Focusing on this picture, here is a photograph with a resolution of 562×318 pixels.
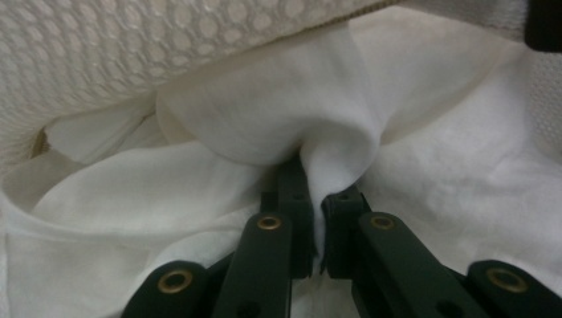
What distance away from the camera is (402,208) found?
0.116m

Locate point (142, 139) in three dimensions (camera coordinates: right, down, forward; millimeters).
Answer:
(-58, -8, 120)

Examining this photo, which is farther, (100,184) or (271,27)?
(100,184)

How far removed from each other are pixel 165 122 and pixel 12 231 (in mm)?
62

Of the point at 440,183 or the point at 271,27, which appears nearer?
the point at 271,27

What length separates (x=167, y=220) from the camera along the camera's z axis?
3.98 inches

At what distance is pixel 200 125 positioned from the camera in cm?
9.7

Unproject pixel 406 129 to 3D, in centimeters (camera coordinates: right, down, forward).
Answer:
(5.1, -1.2, 11.7)

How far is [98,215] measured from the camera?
0.099m

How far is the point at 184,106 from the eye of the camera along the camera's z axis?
0.095 metres

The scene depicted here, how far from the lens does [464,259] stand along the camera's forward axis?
113mm

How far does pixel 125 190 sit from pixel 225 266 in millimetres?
56

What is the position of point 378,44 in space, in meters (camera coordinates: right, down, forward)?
(0.034, -0.040, 0.101)

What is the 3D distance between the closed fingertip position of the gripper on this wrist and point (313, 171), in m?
0.022

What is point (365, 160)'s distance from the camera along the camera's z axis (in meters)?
0.094

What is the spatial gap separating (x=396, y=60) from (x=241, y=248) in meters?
0.085

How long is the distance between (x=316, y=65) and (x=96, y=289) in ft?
0.342

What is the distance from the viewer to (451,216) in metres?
0.113

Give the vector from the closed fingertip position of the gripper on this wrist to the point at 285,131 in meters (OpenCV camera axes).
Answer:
(-0.008, -0.016, -0.020)

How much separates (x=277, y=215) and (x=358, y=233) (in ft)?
0.068

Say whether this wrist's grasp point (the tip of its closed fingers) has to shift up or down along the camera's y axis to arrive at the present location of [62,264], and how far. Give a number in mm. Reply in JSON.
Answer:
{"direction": "down", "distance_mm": 29}

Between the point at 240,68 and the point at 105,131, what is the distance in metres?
0.066

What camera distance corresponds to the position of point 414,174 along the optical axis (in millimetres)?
108

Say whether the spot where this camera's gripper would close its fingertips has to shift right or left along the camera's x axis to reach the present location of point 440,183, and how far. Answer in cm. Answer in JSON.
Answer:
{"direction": "right", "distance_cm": 5.1}
